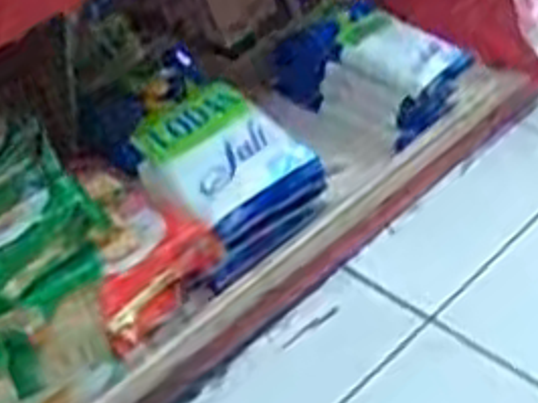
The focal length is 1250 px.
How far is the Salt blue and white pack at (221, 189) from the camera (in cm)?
104.0
